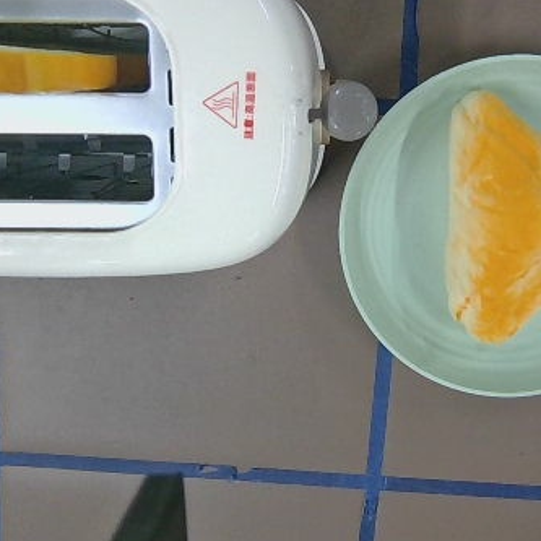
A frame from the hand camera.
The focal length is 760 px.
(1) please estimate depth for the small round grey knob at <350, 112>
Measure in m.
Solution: The depth is 0.308 metres.
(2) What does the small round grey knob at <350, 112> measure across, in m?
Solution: Approximately 0.021 metres.
